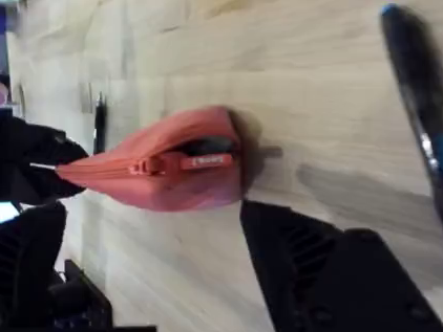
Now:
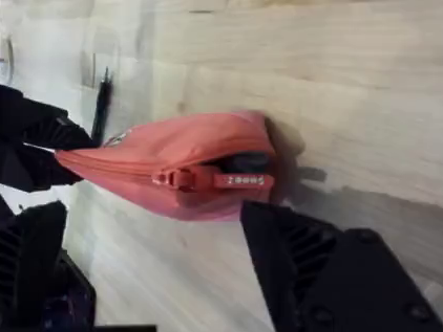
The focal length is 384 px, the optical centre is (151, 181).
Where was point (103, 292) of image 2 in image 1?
[118, 305]
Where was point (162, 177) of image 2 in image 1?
[137, 167]
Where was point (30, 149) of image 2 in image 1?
[36, 169]
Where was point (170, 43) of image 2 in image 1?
[148, 61]
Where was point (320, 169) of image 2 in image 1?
[276, 146]
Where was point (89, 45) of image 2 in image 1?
[85, 76]
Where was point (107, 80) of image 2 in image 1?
[102, 103]
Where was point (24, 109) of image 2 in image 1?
[25, 133]
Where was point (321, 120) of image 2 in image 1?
[272, 104]
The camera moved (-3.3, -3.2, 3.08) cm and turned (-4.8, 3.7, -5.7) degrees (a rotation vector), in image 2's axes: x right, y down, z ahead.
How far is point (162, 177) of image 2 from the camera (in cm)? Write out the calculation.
Same point in image 1: (137, 167)
Lens distortion: small
Without the rotation = (137, 167) rotated by (4.8, -3.7, 5.7) degrees = (115, 132)
Shift in x = 115 - 162 = -47 px
Pixels from centre = 115 - 151 = -36 px
Depth = (focal length * move right - pixels from centre * move ahead) / shift = (384 * (-3.3) - (-36) * 3.08) / (-47) = (-1267.2 - (-110.88)) / (-47) = -1156.32 / (-47) = 24.6 cm
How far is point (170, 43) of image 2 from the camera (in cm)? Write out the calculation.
Same point in image 1: (148, 61)
Lens distortion: small
Without the rotation = (148, 61) rotated by (4.8, -3.7, 5.7) degrees = (137, 24)
Shift in x = 137 - 170 = -33 px
Pixels from centre = 137 - 151 = -14 px
Depth = (focal length * move right - pixels from centre * move ahead) / shift = (384 * (-3.3) - (-14) * 3.08) / (-33) = (-1267.2 - (-43.12)) / (-33) = -1224.08 / (-33) = 37.1 cm
